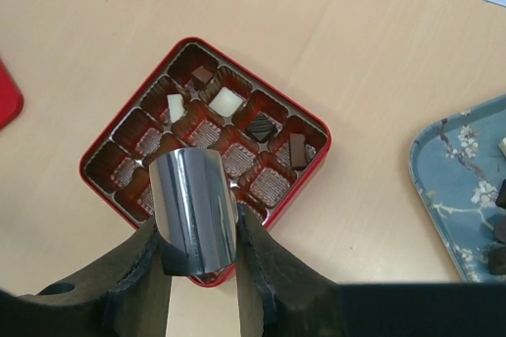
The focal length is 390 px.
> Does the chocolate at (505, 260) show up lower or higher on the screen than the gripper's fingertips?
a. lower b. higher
a.
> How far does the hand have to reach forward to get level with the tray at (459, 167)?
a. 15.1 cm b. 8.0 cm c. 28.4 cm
a.
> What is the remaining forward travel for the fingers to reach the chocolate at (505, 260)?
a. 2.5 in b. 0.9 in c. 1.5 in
a.
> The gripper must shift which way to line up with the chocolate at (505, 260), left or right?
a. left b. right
b.
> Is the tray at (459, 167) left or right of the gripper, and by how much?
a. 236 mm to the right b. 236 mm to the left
a.
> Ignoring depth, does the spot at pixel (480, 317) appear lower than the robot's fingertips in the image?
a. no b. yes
b.
